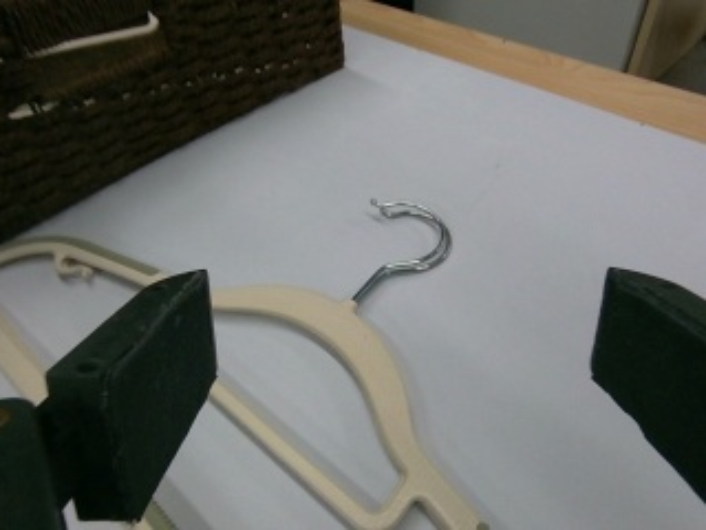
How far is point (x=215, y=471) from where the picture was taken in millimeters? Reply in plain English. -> Close to 197 millimetres.
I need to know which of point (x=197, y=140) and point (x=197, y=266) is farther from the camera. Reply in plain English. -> It's point (x=197, y=140).
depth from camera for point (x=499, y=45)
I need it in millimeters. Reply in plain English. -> Around 455 millimetres.
